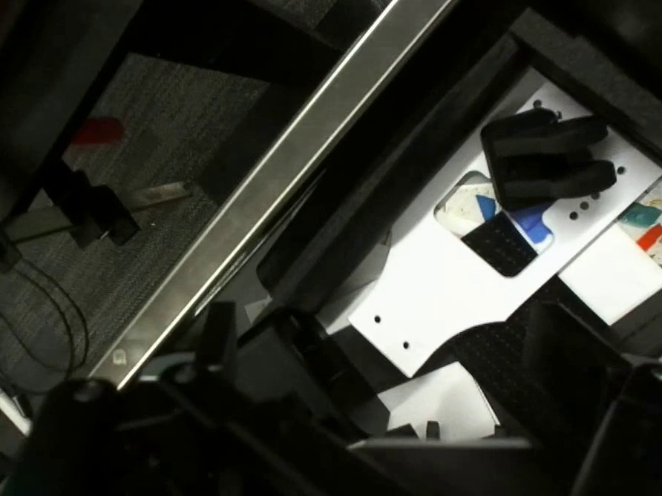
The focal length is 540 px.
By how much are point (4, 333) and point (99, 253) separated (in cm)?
36.1

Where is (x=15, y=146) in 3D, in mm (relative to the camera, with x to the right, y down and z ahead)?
(-171, -55, 281)

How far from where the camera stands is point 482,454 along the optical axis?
0.097m

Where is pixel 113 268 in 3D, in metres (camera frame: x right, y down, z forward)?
(-0.484, 0.045, 1.173)

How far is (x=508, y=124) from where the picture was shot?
24.1cm

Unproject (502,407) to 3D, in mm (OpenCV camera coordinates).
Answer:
(84, 79, 279)

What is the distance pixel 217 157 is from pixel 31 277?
1.946 ft

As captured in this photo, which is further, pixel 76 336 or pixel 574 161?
pixel 76 336

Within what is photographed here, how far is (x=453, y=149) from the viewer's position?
0.784 ft

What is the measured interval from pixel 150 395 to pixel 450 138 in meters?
0.168

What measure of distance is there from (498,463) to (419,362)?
0.165 metres

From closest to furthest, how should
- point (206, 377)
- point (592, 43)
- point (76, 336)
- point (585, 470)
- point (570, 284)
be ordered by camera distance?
point (585, 470) → point (206, 377) → point (592, 43) → point (570, 284) → point (76, 336)

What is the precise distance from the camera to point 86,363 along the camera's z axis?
4.101ft

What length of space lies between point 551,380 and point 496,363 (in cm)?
12.6

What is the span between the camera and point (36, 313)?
123.8cm

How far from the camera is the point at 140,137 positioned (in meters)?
1.081

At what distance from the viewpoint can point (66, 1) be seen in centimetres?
25.5

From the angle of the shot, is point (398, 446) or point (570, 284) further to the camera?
point (570, 284)

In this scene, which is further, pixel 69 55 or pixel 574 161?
pixel 69 55

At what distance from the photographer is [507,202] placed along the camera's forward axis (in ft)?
0.817

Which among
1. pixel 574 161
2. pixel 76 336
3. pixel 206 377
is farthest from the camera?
pixel 76 336

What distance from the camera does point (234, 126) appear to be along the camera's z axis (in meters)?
1.026

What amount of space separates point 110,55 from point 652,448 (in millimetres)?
265
